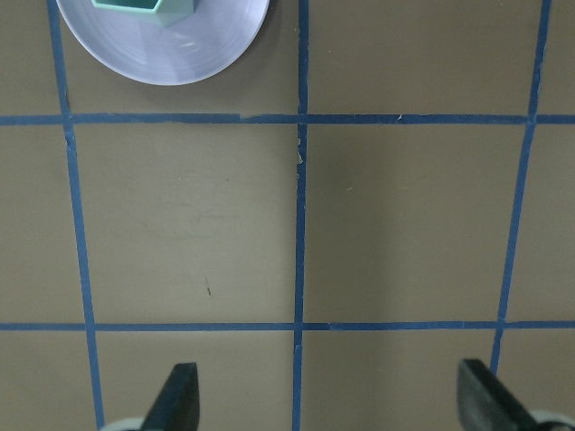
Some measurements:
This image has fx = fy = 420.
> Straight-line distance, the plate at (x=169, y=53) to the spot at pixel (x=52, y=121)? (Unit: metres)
Around 0.142 metres.
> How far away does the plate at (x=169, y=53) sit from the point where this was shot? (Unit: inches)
It's 16.4 inches away.
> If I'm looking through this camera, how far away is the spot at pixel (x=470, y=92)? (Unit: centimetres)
About 43.8 centimetres.
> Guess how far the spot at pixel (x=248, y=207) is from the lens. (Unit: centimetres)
The spot at pixel (x=248, y=207) sits about 46.6 centimetres away.
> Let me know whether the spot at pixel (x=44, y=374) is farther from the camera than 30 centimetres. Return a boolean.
True
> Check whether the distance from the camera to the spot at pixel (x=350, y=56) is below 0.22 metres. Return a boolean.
False
